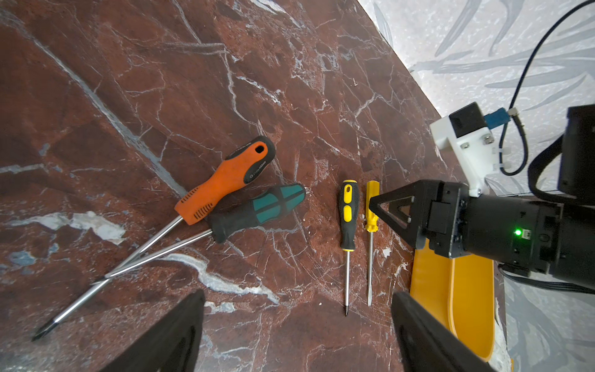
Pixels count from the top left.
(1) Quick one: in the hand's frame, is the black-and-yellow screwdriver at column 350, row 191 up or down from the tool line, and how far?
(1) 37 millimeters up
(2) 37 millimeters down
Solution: (2)
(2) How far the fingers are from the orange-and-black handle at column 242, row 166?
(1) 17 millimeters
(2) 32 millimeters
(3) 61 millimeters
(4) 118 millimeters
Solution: (4)
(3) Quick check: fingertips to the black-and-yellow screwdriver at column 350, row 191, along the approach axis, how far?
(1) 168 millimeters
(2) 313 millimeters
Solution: (1)
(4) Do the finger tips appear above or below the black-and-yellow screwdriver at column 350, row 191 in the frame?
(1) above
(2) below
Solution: (2)
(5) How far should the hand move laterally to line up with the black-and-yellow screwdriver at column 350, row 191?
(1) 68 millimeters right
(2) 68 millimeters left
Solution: (1)
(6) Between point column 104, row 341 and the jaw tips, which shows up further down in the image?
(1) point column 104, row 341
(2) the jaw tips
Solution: (1)
